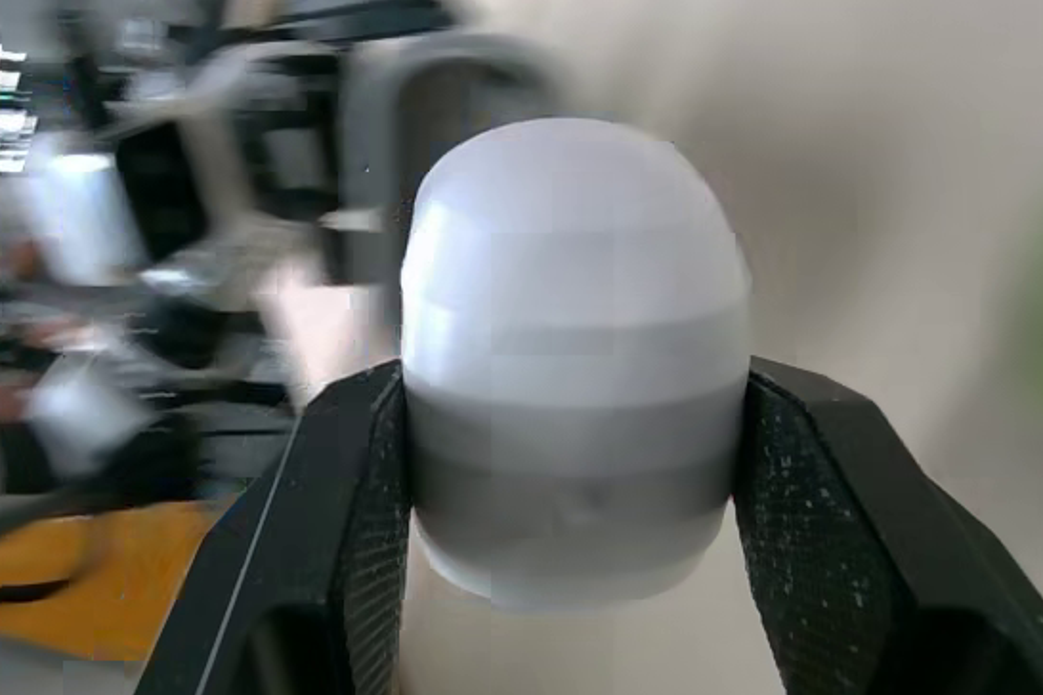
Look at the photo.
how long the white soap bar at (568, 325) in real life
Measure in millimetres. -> Roughly 60 mm at its longest.
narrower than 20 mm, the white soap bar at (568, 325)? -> nope
